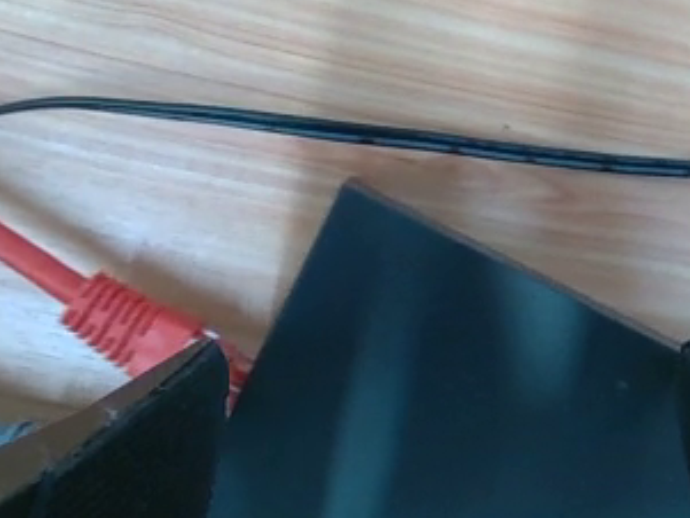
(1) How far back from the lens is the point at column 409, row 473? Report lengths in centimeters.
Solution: 15.1
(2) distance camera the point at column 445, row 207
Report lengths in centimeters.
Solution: 17.0
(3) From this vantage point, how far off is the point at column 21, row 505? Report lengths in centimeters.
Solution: 8.6
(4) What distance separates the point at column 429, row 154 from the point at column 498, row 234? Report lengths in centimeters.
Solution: 2.0
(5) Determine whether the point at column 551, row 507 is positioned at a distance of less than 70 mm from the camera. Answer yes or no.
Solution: No.
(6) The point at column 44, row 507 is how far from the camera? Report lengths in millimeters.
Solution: 88
